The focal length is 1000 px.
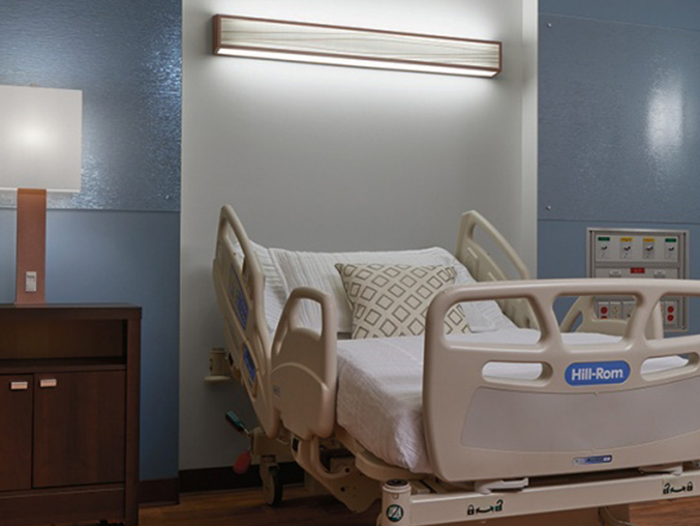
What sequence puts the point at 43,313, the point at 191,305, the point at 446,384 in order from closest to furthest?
the point at 446,384, the point at 43,313, the point at 191,305

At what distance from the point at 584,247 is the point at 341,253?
132 cm

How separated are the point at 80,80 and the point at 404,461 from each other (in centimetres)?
255

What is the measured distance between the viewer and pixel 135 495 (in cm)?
389

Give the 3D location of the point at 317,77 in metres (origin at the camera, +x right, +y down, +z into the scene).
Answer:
(-0.16, -0.91, 4.87)

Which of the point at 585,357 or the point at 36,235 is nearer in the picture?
the point at 585,357

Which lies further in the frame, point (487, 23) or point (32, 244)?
point (487, 23)

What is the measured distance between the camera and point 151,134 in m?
4.42

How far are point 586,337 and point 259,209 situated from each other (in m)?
1.99

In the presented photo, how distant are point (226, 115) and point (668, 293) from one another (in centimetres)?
268

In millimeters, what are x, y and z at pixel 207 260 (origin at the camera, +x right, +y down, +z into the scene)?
(-661, -15, 4725)

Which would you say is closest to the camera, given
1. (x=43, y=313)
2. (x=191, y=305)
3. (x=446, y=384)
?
(x=446, y=384)

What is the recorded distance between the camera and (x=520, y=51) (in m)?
5.24

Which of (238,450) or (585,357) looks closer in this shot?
(585,357)

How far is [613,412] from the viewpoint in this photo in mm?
2636

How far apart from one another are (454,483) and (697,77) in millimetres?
3662

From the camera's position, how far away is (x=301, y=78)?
15.9ft

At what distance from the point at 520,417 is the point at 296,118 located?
2.64 metres

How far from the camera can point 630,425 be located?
8.73 feet

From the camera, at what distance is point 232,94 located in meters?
4.75

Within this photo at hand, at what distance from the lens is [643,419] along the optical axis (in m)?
2.67

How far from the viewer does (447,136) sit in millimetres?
5093

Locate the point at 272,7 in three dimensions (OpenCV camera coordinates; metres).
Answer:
(-0.37, -1.23, 4.79)
